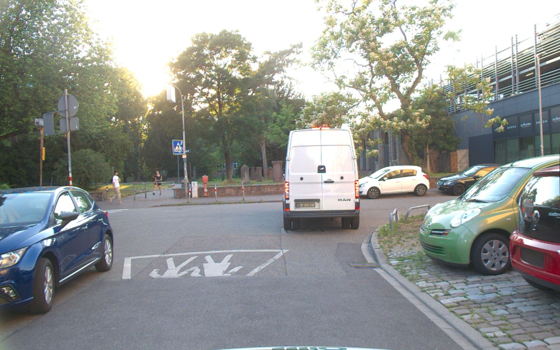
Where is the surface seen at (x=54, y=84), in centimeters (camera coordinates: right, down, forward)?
(-1496, -543, 3065)

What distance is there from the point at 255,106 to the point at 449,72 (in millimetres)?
20672

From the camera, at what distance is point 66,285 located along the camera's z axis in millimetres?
5990

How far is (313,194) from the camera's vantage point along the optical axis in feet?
38.5

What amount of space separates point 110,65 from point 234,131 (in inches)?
478

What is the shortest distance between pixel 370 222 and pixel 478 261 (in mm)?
7691

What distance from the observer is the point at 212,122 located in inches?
1756

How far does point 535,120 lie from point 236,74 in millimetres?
27540

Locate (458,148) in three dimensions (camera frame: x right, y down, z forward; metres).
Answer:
(14.06, -1.84, 38.10)

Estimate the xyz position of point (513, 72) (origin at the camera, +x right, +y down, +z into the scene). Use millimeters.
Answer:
(19300, -7980, 39725)

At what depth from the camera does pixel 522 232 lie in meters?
5.63

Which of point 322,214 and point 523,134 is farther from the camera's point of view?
point 523,134

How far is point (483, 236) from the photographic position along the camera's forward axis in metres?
6.94

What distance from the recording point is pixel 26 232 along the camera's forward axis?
18.2 ft

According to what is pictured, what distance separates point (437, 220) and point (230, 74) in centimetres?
3819

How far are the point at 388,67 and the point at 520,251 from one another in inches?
747

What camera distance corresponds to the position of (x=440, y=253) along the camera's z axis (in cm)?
723

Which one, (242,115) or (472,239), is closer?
(472,239)

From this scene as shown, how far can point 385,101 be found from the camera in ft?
92.3

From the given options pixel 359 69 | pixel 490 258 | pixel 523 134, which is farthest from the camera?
pixel 523 134

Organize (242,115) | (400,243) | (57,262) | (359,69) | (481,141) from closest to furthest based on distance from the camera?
(57,262)
(400,243)
(359,69)
(481,141)
(242,115)

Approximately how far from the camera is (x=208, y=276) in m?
7.32

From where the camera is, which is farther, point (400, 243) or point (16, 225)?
point (400, 243)
